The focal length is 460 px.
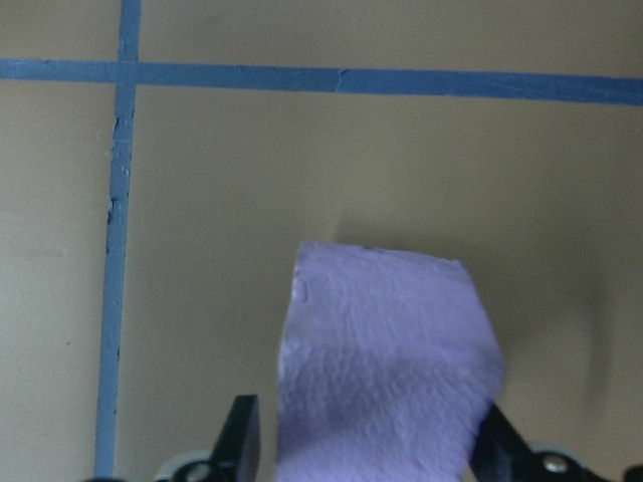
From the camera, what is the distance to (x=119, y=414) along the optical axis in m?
0.220

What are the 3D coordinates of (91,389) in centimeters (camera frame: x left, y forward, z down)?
(11.2, 22.2, 7.1)

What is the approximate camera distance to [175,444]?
0.215 meters

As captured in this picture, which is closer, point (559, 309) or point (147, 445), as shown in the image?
point (559, 309)

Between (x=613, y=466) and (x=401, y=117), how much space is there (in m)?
0.158

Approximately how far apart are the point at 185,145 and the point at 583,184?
162mm

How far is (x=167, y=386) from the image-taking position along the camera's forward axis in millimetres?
213

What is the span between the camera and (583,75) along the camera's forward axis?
6.72 inches

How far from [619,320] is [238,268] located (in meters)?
0.152

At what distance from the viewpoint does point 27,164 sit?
220 mm

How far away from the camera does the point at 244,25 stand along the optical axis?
19.4 centimetres

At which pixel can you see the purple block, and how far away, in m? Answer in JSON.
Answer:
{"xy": [387, 363], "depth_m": 0.126}

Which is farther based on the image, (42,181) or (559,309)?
(42,181)

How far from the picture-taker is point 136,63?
0.206m

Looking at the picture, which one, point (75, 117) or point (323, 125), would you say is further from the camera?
point (75, 117)

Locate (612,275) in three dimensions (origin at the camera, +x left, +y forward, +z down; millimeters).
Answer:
(-107, 173, 13)

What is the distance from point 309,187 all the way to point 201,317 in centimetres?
7.6

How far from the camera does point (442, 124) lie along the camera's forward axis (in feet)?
0.596
